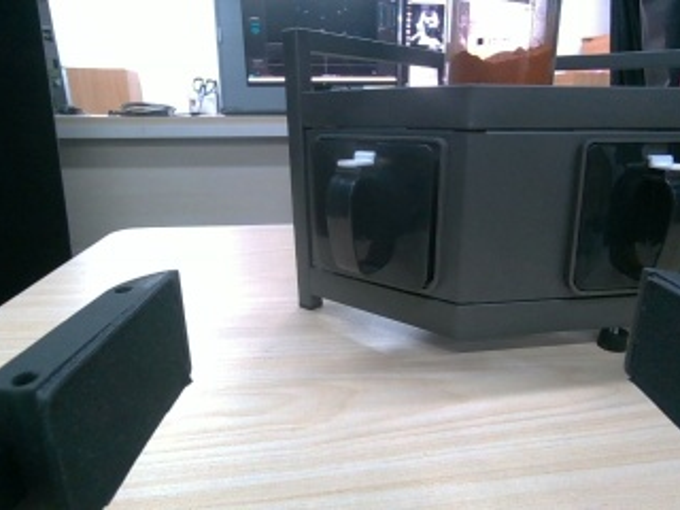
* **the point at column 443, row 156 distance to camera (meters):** 0.249
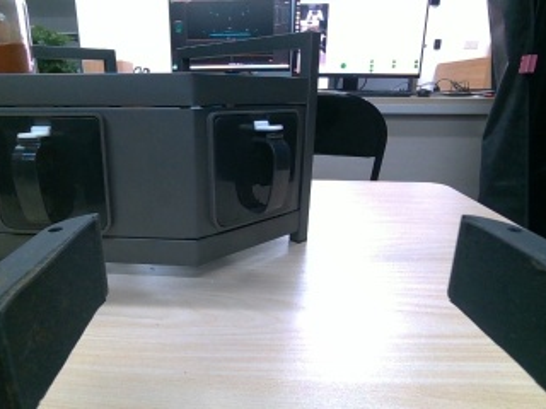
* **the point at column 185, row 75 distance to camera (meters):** 0.247
